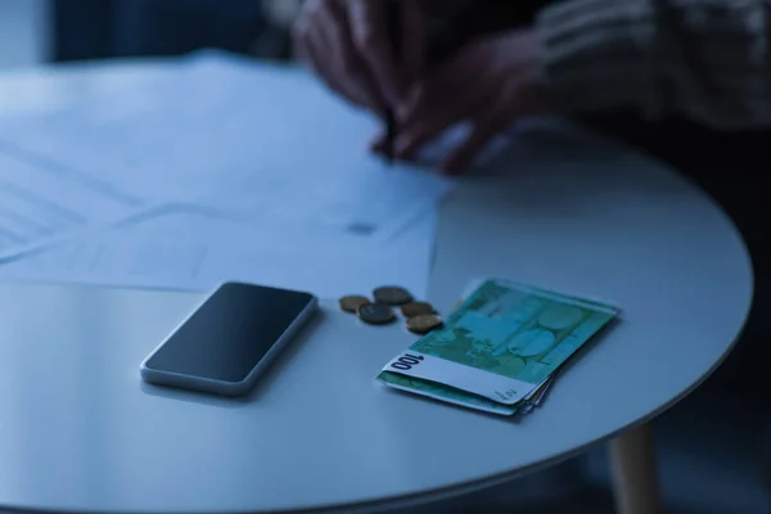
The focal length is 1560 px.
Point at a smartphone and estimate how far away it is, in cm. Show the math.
Location: (229, 339)
Opposite edges: (145, 381), (314, 296)
Apparent size = √((314 - 145)² + (381 - 296)²) = 189 px
Real size ≈ 11.2 cm
Distance = focal length · real size / apparent size = 1560 · 11.2 / 189 = 92.4 cm
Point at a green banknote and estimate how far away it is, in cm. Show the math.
Location: (499, 346)
Opposite edges: (388, 384), (614, 307)
Apparent size = √((614 - 388)² + (384 - 307)²) = 239 px
Real size ≈ 14.4 cm
Distance = focal length · real size / apparent size = 1560 · 14.4 / 239 = 94.0 cm
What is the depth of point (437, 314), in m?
0.98
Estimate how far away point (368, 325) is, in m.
0.97
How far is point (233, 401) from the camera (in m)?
0.88
